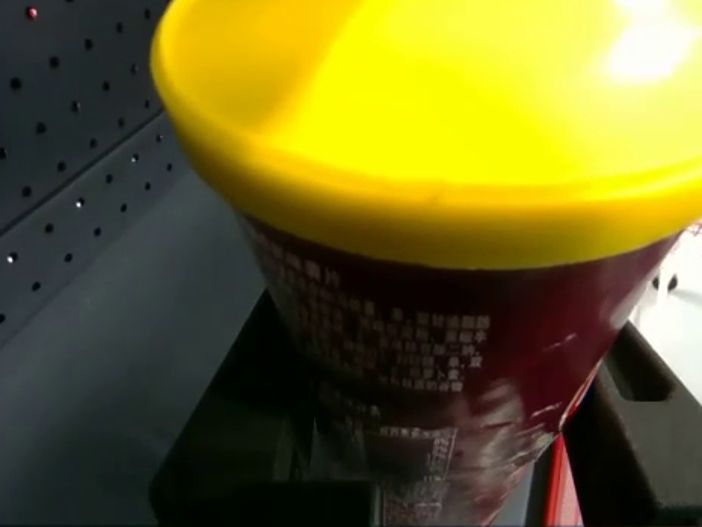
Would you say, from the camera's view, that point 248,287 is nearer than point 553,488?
No

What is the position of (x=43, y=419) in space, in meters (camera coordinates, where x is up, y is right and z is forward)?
(-0.081, -0.160, 0.269)

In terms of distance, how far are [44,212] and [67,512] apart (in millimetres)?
161

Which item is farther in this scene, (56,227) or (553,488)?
(56,227)

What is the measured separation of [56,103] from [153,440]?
19.2 centimetres

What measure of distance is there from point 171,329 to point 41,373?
7.0 centimetres

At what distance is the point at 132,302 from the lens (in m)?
0.314

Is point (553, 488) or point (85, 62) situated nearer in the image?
point (553, 488)

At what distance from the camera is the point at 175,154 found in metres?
0.379

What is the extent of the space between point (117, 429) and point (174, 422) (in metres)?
0.029

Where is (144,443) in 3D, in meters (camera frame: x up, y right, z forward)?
(-0.091, -0.104, 0.256)

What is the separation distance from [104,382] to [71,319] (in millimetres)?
51

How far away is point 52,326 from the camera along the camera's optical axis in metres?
0.301

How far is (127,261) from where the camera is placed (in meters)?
0.336

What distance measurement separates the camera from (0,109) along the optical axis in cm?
26.1

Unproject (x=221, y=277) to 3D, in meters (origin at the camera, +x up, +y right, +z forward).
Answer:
(-0.009, -0.082, 0.325)

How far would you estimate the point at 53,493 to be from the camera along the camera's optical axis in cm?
24.4

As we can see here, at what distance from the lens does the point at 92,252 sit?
12.87 inches

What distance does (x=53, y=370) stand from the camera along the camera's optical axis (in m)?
0.285

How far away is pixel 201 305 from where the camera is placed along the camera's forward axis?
309mm

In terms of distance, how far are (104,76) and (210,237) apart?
4.58 inches
